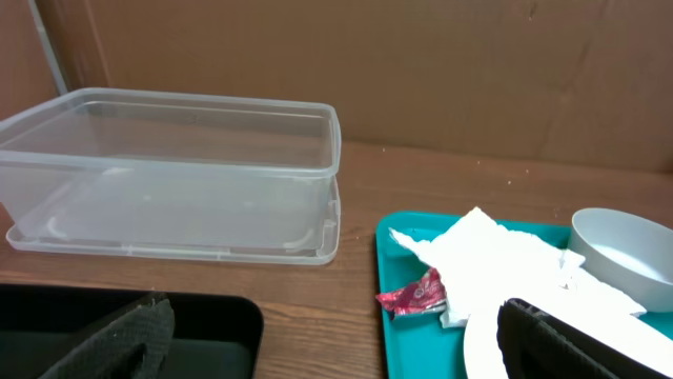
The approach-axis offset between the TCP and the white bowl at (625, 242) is 24.5 centimeters.
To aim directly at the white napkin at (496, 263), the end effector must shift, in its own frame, down.
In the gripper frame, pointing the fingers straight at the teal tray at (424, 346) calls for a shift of 6.8 centimeters to the right and 15.7 centimeters down.
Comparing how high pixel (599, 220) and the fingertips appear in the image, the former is higher.
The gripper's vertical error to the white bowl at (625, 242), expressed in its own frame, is 14.7 centimeters down.
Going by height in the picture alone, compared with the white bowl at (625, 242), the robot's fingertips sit lower.
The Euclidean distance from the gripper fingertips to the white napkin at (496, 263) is 28.4 centimeters.
